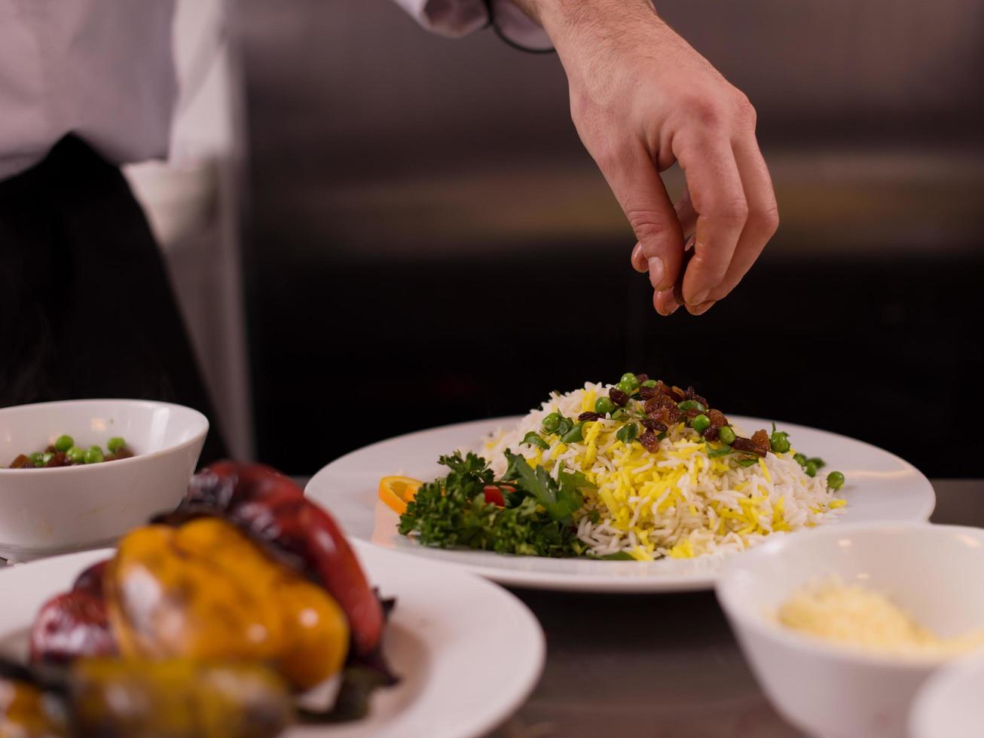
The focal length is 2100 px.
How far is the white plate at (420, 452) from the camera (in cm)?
87.2
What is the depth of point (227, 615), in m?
0.64
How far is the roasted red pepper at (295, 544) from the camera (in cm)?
69.2
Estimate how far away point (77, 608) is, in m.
0.68
